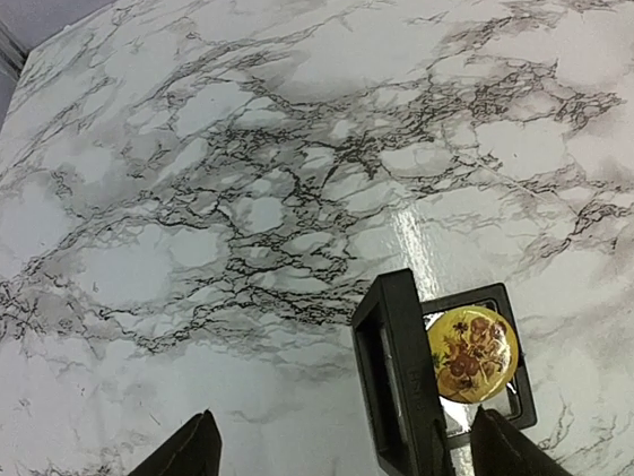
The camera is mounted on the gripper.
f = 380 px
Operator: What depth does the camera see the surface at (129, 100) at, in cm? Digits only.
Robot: 27.1
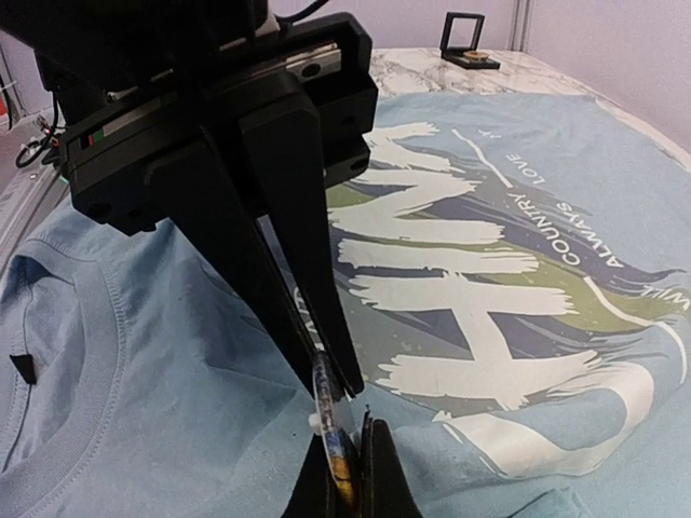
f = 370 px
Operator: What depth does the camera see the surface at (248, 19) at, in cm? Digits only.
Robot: 5.0
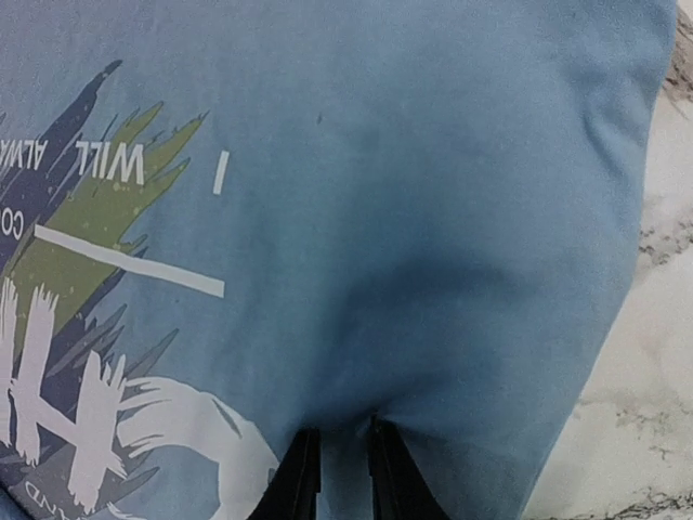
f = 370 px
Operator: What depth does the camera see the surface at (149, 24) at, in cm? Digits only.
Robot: 10.0
